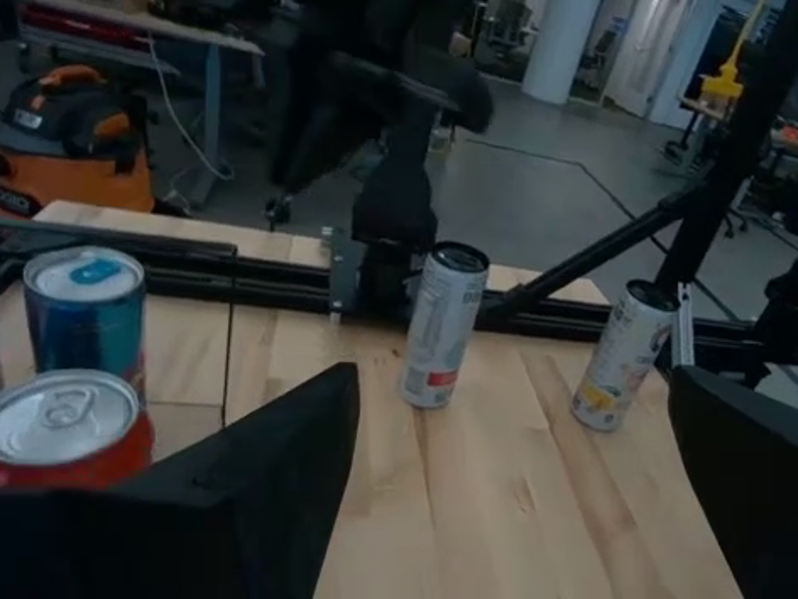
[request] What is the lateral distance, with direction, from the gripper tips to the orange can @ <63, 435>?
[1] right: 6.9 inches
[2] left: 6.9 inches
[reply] 2
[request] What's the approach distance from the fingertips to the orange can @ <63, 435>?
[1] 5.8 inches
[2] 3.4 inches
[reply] 2
